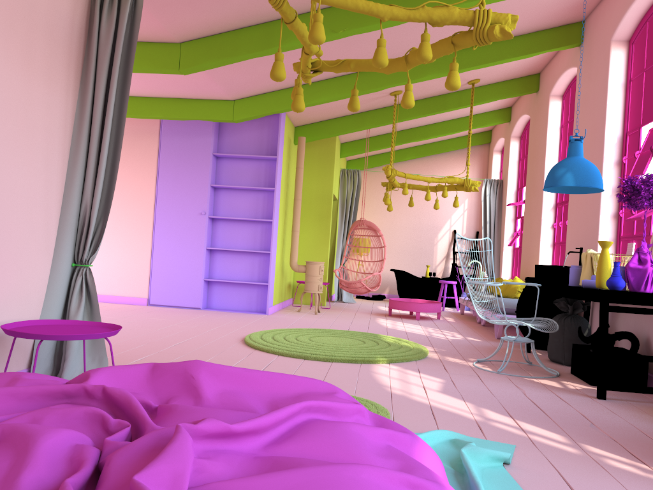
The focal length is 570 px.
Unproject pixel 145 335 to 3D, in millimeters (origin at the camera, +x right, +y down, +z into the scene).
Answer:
(-1835, 853, 5719)

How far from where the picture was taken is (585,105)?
22.7 ft

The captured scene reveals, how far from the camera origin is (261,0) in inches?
200

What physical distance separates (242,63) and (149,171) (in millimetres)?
2885

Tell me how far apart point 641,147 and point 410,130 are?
5.93 m

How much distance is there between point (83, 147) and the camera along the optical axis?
12.5ft

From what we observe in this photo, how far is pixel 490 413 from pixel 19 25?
3.65 m

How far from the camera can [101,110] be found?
12.5ft

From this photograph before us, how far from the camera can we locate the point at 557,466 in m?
2.70

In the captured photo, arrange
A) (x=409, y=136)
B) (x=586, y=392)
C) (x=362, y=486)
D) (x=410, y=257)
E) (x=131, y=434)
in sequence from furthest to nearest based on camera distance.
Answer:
(x=410, y=257), (x=409, y=136), (x=586, y=392), (x=131, y=434), (x=362, y=486)

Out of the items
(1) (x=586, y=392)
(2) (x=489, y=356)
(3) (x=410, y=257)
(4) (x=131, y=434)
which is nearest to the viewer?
(4) (x=131, y=434)

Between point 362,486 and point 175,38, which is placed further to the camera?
point 175,38

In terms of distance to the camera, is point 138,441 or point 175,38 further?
point 175,38

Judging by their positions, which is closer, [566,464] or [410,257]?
[566,464]

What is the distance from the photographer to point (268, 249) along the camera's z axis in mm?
8580

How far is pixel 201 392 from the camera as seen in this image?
6.66 ft

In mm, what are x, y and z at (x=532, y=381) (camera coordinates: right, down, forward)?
(1711, 1083, 4704)

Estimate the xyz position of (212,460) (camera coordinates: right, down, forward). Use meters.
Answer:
(-0.28, 0.51, 1.37)

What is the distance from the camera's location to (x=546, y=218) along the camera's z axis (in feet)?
28.1

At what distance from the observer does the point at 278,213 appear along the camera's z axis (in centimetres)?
861

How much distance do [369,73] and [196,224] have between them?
3.32 m

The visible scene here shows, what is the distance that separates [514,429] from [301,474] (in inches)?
91.3

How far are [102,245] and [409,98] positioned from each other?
6156 millimetres
